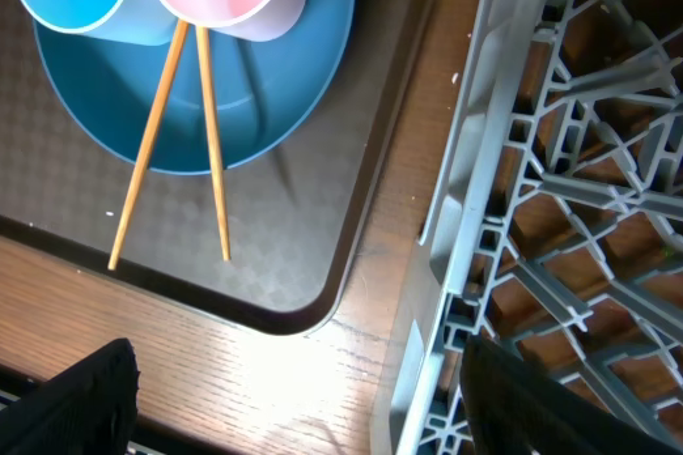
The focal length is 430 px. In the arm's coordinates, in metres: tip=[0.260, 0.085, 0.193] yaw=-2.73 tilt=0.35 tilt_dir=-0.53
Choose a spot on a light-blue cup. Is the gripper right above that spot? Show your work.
Light-blue cup: at (117, 12)
Going straight down, the gripper lands at: (354, 227)
Error right in the picture ~ -0.114 m
Error up in the picture ~ 0.119 m
Picture right, in the arm's axes = (cos(yaw), sin(yaw)) = (cos(-2.73), sin(-2.73)) = (-0.916, -0.400)
Picture up, in the arm's axes = (-sin(yaw), cos(yaw)) = (0.400, -0.916)
Move = error right * picture right + error up * picture up = -0.114 * (-0.916, -0.400) + 0.119 * (0.400, -0.916) = (0.152, -0.063) m
Target = tip + move = (0.260, 0.085) + (0.152, -0.063) = (0.412, 0.022) m
Distance to move = sqrt(0.152**2 + (-0.063)**2) = 0.165 m
Lined up (within 0.02 m)? 0.165 >= 0.02, so no
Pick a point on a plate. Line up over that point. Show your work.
Plate: at (274, 75)
Going straight down, the gripper lands at: (354, 227)
Error right in the picture ~ -0.054 m
Error up in the picture ~ 0.101 m
Picture right, in the arm's axes = (cos(yaw), sin(yaw)) = (cos(-2.73), sin(-2.73)) = (-0.916, -0.400)
Picture up, in the arm's axes = (-sin(yaw), cos(yaw)) = (0.400, -0.916)
Move = error right * picture right + error up * picture up = -0.054 * (-0.916, -0.400) + 0.101 * (0.400, -0.916) = (0.090, -0.071) m
Target = tip + move = (0.260, 0.085) + (0.090, -0.071) = (0.350, 0.014) m
Distance to move = sqrt(0.090**2 + (-0.071)**2) = 0.115 m
Already lined up (within 0.02 m)? 0.115 >= 0.02, so no
